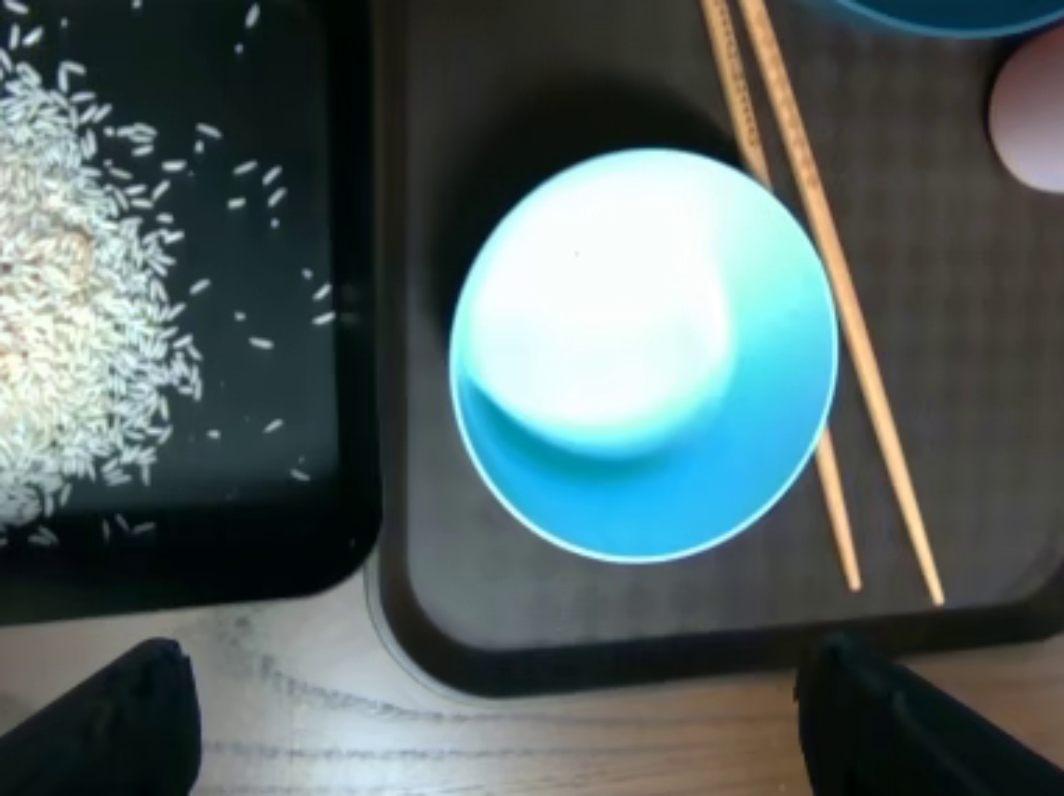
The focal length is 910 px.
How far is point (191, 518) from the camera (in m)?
0.284
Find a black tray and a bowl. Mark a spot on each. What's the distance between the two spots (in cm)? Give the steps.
Black tray: at (266, 534), depth ≈ 28.9 cm
Bowl: at (643, 339), depth ≈ 30.9 cm
Gap in the image plane ≈ 13.8 cm
Depth gap = 30.9 - 28.9 = 2.0 cm
Total distance = sqrt(gap in the image plane^2 + depth gap^2) = sqrt(13.8^2 + 2.0^2) = 13.9 cm
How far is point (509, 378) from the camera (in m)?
0.300
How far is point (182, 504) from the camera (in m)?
0.283
